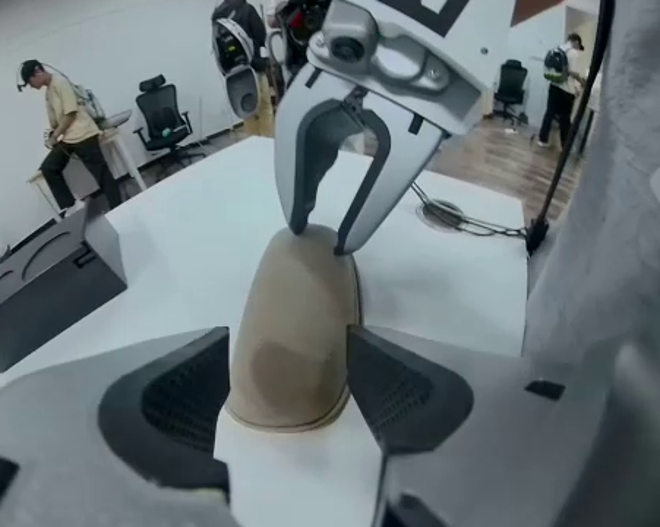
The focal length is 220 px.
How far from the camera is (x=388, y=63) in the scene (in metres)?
0.085

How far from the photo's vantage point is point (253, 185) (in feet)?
1.108

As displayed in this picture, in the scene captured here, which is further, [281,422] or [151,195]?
[151,195]

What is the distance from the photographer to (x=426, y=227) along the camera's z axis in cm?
26.2

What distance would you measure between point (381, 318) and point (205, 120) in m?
3.572

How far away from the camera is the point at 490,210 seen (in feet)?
0.916

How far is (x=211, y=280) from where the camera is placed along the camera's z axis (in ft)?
0.687

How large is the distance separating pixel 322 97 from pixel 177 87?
3.363 metres

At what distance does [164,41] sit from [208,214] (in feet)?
10.751

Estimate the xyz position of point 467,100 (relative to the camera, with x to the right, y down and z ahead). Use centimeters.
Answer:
(7.7, -8.1, 9.1)

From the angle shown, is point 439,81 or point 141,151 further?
point 141,151

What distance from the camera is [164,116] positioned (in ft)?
5.649

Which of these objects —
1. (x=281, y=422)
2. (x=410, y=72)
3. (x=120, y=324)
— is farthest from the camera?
(x=120, y=324)

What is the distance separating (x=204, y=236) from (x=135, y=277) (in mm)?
101

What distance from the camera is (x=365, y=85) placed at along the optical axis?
0.327 ft

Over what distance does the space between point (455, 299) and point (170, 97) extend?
3.078m

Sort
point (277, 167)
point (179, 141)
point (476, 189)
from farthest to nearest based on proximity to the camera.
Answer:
point (179, 141), point (476, 189), point (277, 167)

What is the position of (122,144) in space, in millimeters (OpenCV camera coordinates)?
(-2066, -1132, 1391)

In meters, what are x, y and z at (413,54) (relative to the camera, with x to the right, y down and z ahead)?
(0.048, -0.100, 0.080)

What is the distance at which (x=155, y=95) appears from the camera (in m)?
1.555

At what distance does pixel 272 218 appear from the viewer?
277 mm

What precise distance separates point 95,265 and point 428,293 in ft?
1.074

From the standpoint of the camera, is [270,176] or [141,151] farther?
[141,151]
